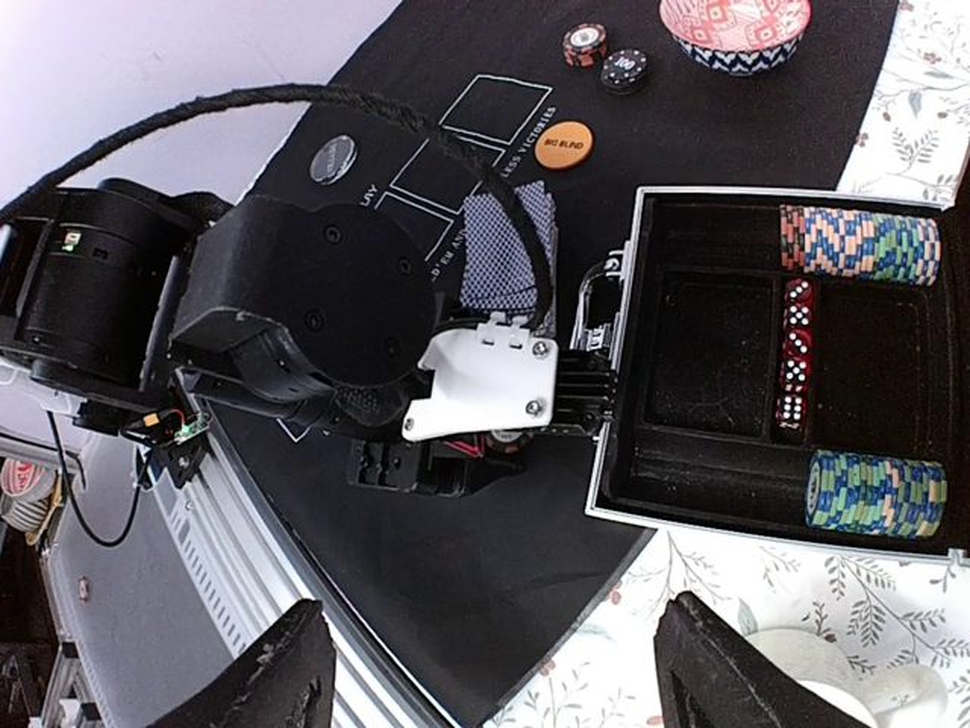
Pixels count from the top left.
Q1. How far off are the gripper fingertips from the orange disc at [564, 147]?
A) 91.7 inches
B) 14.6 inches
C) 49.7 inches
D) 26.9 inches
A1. B

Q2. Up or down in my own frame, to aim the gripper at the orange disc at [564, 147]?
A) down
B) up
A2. B

